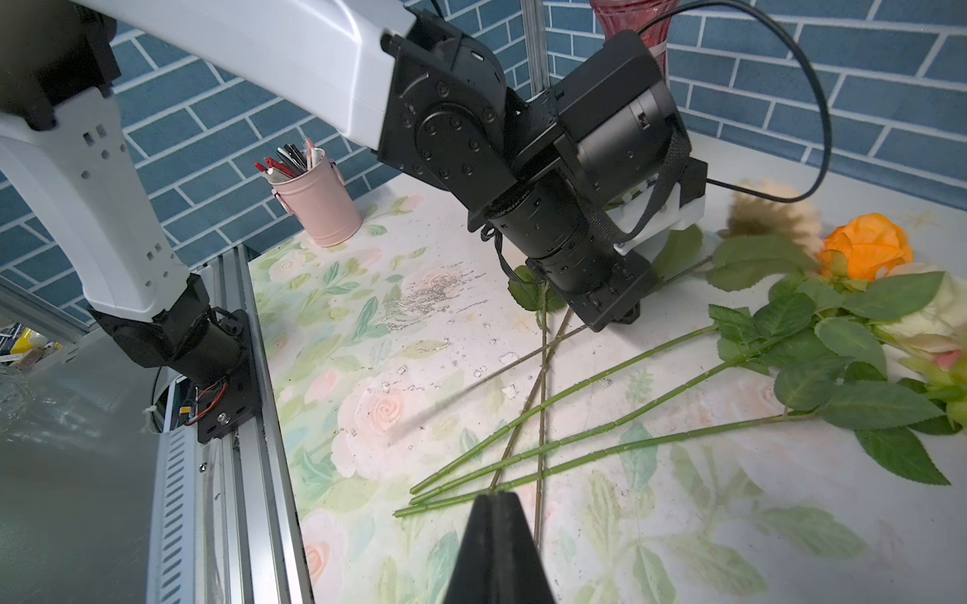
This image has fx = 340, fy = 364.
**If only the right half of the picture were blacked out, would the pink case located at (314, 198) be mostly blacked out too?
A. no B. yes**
A

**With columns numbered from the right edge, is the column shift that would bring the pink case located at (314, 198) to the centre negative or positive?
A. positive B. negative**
B

